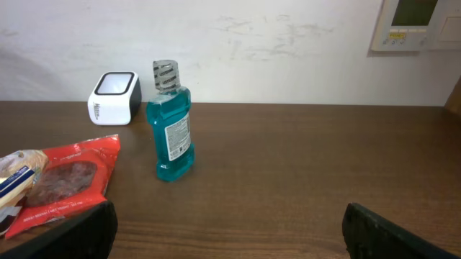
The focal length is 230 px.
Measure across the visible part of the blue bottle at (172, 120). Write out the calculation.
Real size ≈ 5.8 cm
Opposite edges: (148, 122), (188, 119)
Size in the image = sqrt((188 - 148)^2 + (122 - 119)^2) = 40 px
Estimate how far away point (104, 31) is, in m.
0.554
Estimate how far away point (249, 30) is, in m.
0.542
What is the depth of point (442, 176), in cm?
37.3
